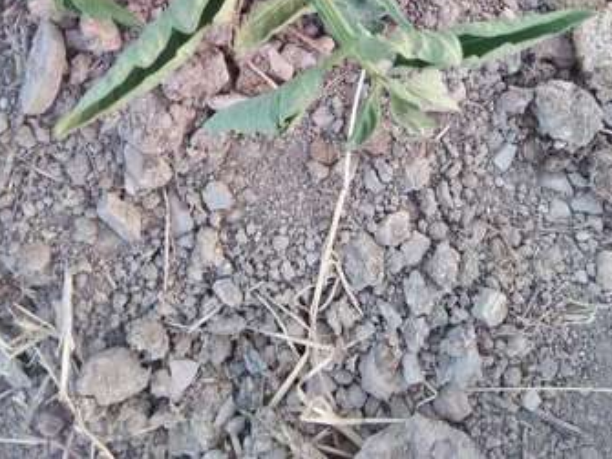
**Question:** Find the distance between the rock on soil at x=42, y=70 and the camera. (in cm) Answer in JSON.
**Answer:** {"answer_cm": 106.1}

**Question:** What distance is point x=411, y=194 from the camera at (cm)? Answer in JSON.
**Answer:** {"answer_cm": 106.9}

**Question:** camera to point x=530, y=222 distance pls
(in cm) Answer in JSON.
**Answer:** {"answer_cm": 106.8}

**Question:** Point x=516, y=207: less than 260 centimetres from camera? Answer in JSON.
**Answer:** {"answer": true}

**Question:** How far away from the viewer does point x=519, y=139 sit (cm)? Answer in JSON.
**Answer:** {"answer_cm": 108.3}

